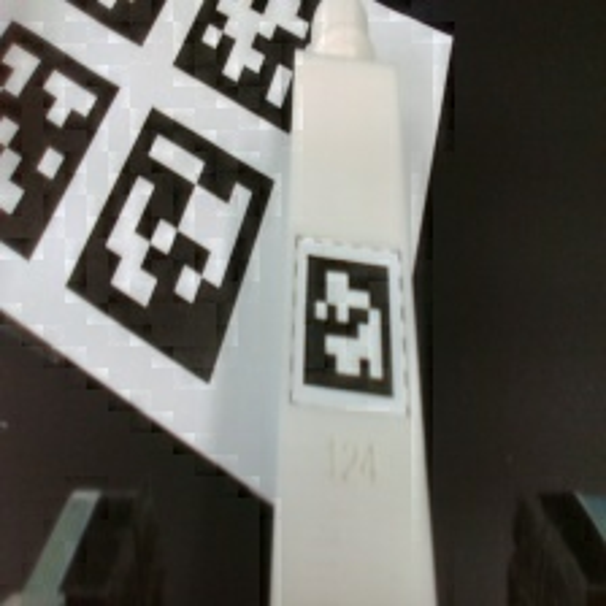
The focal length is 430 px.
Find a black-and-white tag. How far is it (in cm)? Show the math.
Position in the image: (169, 250)
Edge pixels: (104, 208), (243, 275)
Span in the image = √((243 − 104)² + (275 − 208)²) = 154 px
Actual span ≈ 4.7 cm
Depth = focal length × actual span / span in the image = 430 × 4.7 / 154 = 13.1 cm
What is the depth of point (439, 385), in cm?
12.8
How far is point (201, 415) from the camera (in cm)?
11.9
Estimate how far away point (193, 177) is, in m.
0.146
